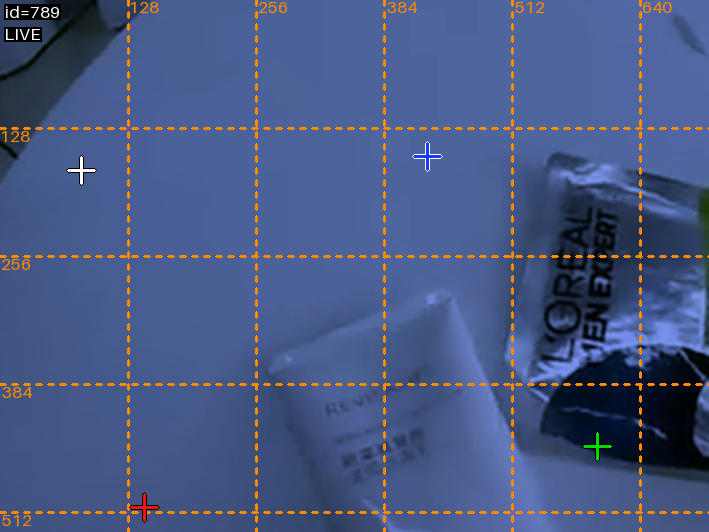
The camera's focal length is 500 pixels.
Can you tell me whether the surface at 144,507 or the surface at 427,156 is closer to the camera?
The surface at 144,507

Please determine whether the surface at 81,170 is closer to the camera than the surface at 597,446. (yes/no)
No

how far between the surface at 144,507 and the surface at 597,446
Approximately 5.7 inches

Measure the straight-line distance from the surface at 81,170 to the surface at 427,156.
Approximately 8.0 inches

